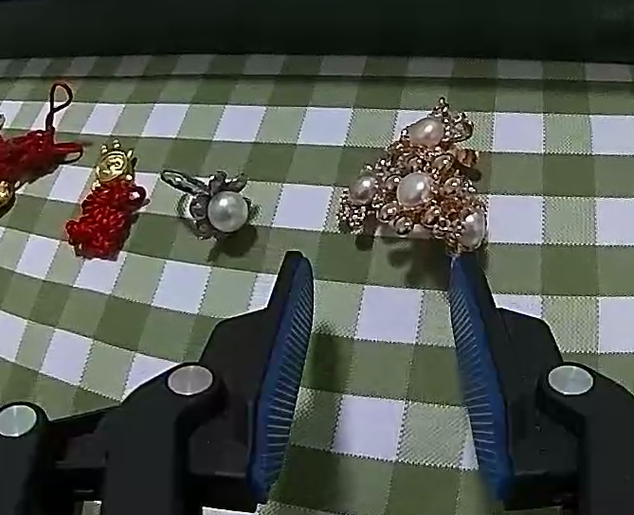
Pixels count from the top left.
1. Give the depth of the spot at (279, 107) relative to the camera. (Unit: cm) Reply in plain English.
The depth at the spot at (279, 107) is 18.5 cm.
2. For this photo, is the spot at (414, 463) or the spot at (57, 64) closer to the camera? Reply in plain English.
The nearer to the camera, of the spot at (414, 463) and the spot at (57, 64), is the spot at (414, 463).
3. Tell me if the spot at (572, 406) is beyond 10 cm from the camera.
no
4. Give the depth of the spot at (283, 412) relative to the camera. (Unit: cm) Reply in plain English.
The z-distance from the camera to the spot at (283, 412) is 8.4 cm.
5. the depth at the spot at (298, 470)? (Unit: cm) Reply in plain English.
Looking through the camera, the spot at (298, 470) is about 13.1 cm away.
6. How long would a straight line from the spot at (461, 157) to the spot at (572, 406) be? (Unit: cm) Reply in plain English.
The Euclidean distance from the spot at (461, 157) to the spot at (572, 406) measures 8.5 cm.
